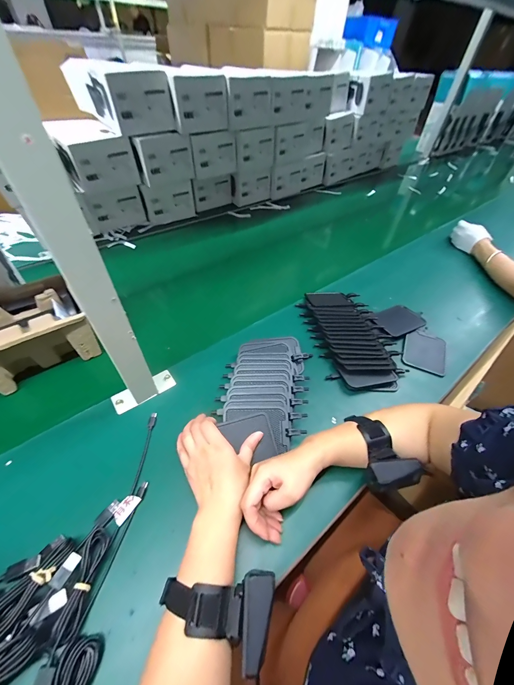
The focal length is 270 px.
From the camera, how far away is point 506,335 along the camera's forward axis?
56.6 centimetres

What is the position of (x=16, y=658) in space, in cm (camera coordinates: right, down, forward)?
(-21.4, 28.1, 23.7)

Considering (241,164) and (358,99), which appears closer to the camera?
(241,164)

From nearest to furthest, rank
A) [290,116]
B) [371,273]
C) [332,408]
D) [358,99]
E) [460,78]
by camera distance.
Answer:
1. [332,408]
2. [371,273]
3. [290,116]
4. [358,99]
5. [460,78]

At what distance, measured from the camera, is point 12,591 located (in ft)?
0.896

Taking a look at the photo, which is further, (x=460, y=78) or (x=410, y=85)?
(x=460, y=78)

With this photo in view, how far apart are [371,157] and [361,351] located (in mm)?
1259

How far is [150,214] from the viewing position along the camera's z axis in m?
0.840

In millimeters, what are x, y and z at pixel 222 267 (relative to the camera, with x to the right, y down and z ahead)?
(-140, -309, 1096)

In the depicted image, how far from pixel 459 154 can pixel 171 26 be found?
2.145m

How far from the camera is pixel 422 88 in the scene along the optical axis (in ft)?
3.975

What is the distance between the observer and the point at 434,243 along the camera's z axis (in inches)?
33.11

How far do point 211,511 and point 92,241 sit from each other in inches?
12.35

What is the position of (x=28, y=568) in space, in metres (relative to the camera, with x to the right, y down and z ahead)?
(-0.249, 0.246, 0.291)

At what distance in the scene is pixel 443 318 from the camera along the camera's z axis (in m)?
0.609

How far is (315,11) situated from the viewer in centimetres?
157.8

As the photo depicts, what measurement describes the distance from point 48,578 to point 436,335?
2.321 ft

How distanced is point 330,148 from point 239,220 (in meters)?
0.499

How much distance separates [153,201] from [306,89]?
61.9 cm

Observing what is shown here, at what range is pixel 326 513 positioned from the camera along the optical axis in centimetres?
34.6

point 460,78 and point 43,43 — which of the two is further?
point 43,43

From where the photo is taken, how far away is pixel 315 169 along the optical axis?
3.548ft

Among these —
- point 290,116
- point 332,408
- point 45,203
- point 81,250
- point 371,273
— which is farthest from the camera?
point 290,116
